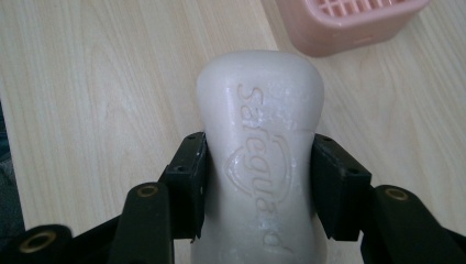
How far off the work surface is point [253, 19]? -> Measured up from the work surface, point [253, 19] is at 0 mm.
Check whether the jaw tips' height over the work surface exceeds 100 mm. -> no
